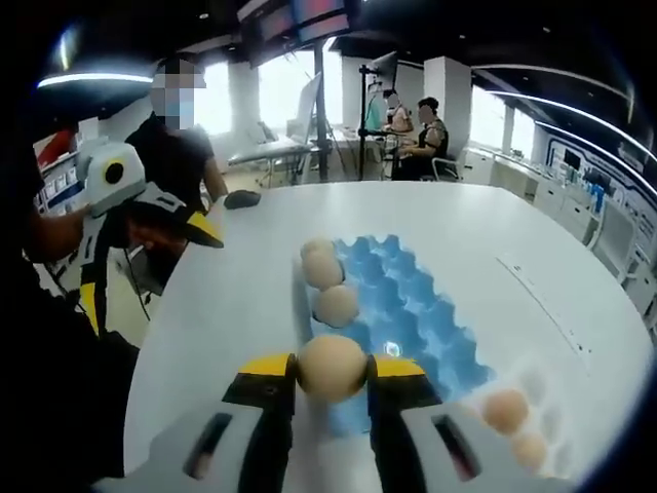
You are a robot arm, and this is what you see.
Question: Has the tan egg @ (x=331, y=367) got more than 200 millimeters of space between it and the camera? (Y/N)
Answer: N

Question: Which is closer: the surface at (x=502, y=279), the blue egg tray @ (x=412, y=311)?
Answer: The blue egg tray @ (x=412, y=311)

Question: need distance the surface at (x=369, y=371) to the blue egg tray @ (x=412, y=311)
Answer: About 110 millimeters

